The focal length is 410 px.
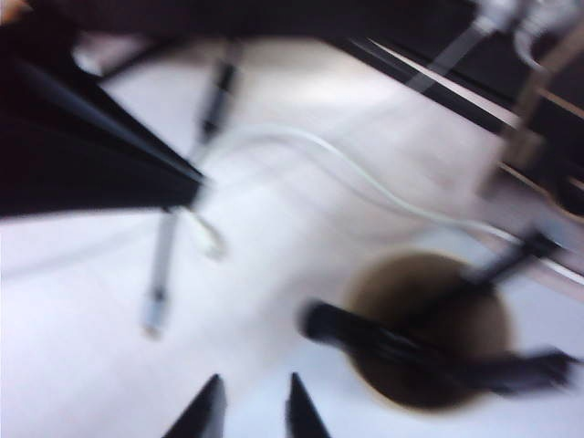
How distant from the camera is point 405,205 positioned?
1.023ft

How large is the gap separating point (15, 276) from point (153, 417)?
0.16 m

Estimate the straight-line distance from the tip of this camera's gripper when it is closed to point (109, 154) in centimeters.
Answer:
8.2

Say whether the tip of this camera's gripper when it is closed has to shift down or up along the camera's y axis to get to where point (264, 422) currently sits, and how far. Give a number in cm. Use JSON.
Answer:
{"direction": "down", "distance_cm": 8.7}

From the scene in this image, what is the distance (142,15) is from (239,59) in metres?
0.10

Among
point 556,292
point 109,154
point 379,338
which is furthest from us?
point 556,292

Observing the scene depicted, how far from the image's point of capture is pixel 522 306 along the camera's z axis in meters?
0.27

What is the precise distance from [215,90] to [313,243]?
0.18 m

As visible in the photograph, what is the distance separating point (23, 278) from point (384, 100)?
336 millimetres

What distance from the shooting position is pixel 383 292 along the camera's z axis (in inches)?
8.99

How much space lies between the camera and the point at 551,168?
0.25m

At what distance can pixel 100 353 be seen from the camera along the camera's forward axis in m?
0.28

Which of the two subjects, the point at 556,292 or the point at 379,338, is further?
the point at 556,292

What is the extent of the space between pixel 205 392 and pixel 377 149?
297 mm

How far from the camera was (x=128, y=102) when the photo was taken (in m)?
0.42

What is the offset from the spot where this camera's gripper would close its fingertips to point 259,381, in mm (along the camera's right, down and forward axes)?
(-15, 67, 169)

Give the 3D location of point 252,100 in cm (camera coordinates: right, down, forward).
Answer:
(-4.3, -11.3, 40.1)

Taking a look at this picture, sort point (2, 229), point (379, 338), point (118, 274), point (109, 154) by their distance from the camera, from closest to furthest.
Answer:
point (109, 154), point (379, 338), point (118, 274), point (2, 229)

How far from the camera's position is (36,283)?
1.041ft

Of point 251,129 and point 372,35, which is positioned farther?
point 251,129

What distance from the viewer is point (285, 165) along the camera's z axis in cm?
35.5

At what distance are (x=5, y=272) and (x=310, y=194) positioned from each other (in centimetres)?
24.6

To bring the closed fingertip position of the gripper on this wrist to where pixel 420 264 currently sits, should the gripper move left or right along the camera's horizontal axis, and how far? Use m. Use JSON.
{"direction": "right", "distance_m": 0.070}

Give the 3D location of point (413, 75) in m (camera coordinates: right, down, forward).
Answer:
(0.109, -0.133, 0.388)

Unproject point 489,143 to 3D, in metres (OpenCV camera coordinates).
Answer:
(0.159, -0.061, 0.346)

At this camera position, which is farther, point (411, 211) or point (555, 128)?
point (411, 211)

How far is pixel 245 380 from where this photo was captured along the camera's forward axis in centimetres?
26.6
